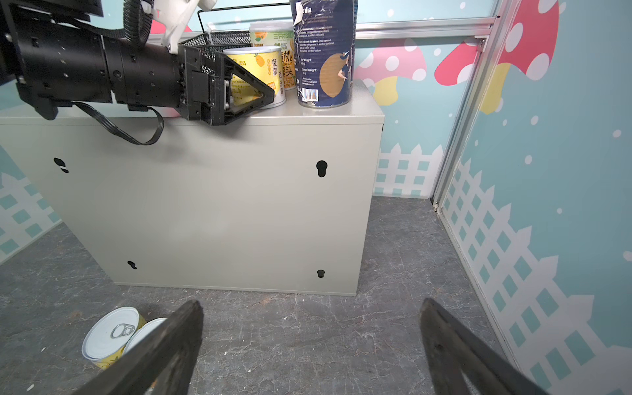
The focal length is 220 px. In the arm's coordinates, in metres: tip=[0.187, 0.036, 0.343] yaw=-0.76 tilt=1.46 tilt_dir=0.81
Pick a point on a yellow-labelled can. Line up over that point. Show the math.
Yellow-labelled can: pixel (260, 59)
Going straight down, the gripper lands: below the picture
Error right in the picture ≈ -0.055 m
Error up in the picture ≈ 0.248 m
Picture right, in the arm's axes = (cos(yaw), sin(yaw)) = (cos(-0.76), sin(-0.76)) = (0.725, -0.689)
Picture up, in the arm's axes = (-sin(yaw), cos(yaw)) = (0.689, 0.725)
Move = error right × picture right + error up × picture up = -0.055 × (0.725, -0.689) + 0.248 × (0.689, 0.725) = (0.131, 0.218) m
Goal = tip + move = (0.187, 0.036) + (0.131, 0.218) = (0.318, 0.254) m
Length of the move = √(0.131² + 0.218²) = 0.254 m
Lined up before moving (within 0.02 m)? 0.254 ≥ 0.02, so no
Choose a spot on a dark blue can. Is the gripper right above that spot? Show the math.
Dark blue can: pixel (323, 18)
Going straight down, the gripper lands: below the picture
Error right in the picture ≈ 0.020 m
Error up in the picture ≈ 0.237 m
Picture right, in the arm's axes = (cos(yaw), sin(yaw)) = (cos(-0.76), sin(-0.76)) = (0.725, -0.689)
Picture up, in the arm's axes = (-sin(yaw), cos(yaw)) = (0.689, 0.725)
Move = error right × picture right + error up × picture up = 0.020 × (0.725, -0.689) + 0.237 × (0.689, 0.725) = (0.178, 0.158) m
Goal = tip + move = (0.187, 0.036) + (0.178, 0.158) = (0.365, 0.194) m
Length of the move = √(0.178² + 0.158²) = 0.238 m
Lined up (within 0.02 m)? 0.238 ≥ 0.02, so no
